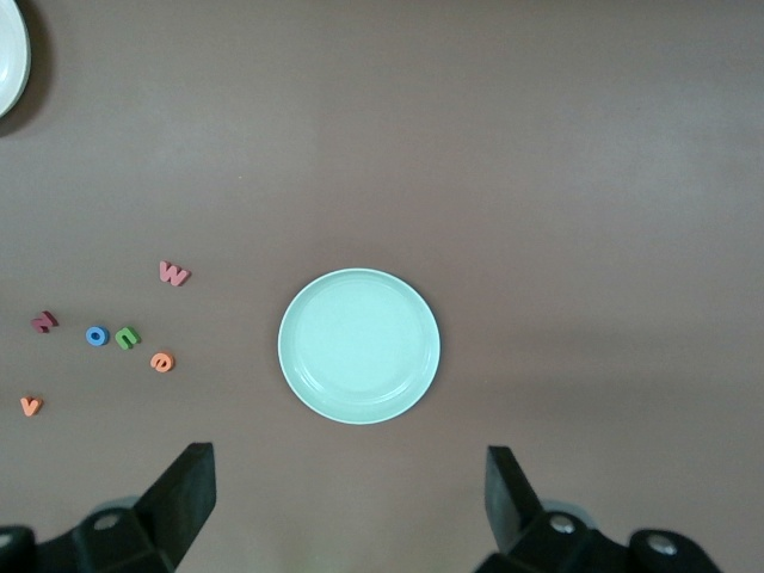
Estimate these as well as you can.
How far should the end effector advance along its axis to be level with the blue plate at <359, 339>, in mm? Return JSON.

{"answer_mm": 417}

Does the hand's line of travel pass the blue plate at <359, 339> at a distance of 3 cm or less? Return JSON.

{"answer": false}

